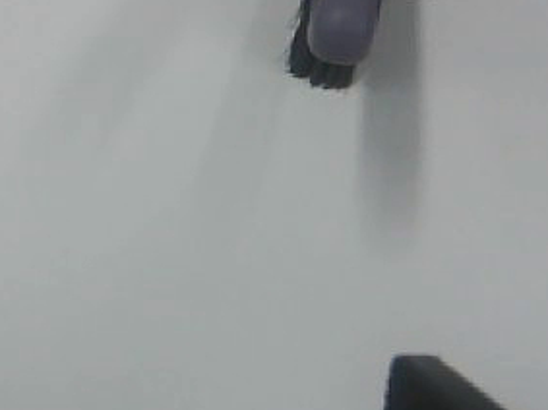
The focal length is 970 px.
The camera is separated from the surface at (x=324, y=385) by forty-three centimetres.
The camera is separated from the surface at (x=268, y=140) by fifty-four centimetres.
The camera is separated from the surface at (x=527, y=39) by sixty-two centimetres.
The camera is separated from the surface at (x=33, y=140) by fifty-two centimetres.
The camera is separated from the surface at (x=163, y=345) by forty-four centimetres.
